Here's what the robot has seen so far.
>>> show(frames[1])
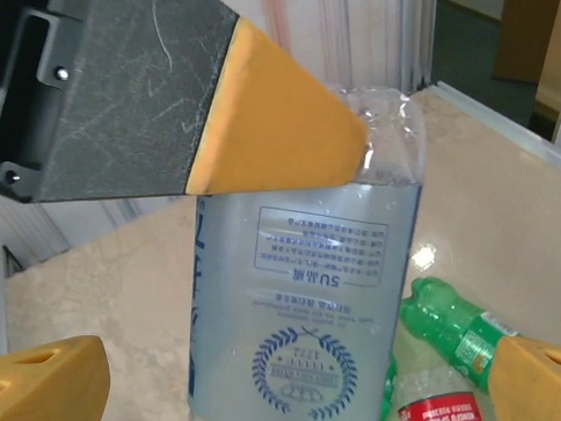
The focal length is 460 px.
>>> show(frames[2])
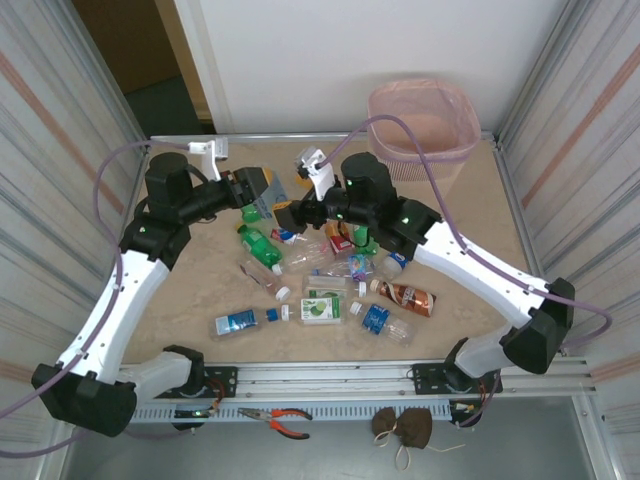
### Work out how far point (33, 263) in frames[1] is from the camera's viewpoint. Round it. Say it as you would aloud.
Seventy centimetres

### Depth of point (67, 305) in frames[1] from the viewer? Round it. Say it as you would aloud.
Fifty-seven centimetres

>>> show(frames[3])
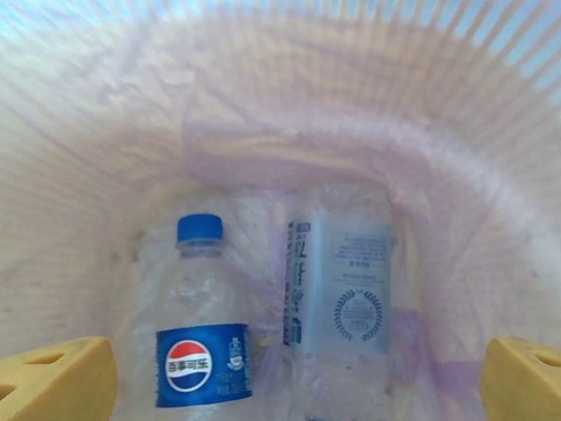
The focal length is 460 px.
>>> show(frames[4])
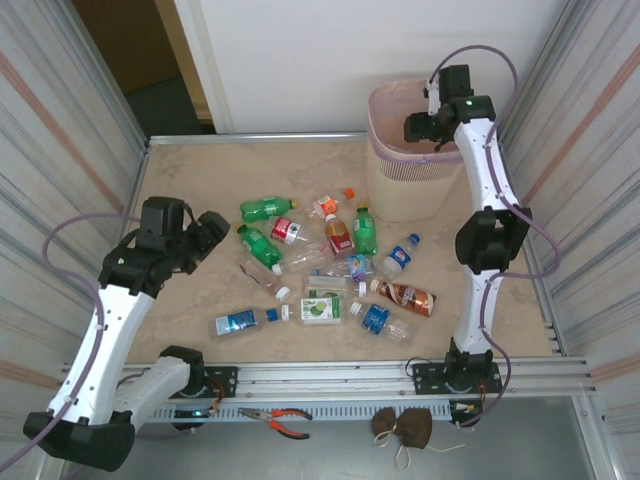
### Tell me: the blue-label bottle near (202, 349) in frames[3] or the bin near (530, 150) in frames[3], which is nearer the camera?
The bin

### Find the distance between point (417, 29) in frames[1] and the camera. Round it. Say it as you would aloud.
Seventy-four centimetres

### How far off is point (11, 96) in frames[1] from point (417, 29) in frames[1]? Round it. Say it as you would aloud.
Seventy-five centimetres

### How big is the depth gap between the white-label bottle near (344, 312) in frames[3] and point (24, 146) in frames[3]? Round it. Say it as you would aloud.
Eight centimetres

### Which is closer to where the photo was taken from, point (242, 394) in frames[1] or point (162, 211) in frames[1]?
Point (242, 394) in frames[1]

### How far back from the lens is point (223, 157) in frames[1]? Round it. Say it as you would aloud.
Nine centimetres

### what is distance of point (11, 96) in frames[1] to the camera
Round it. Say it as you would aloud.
Ten centimetres

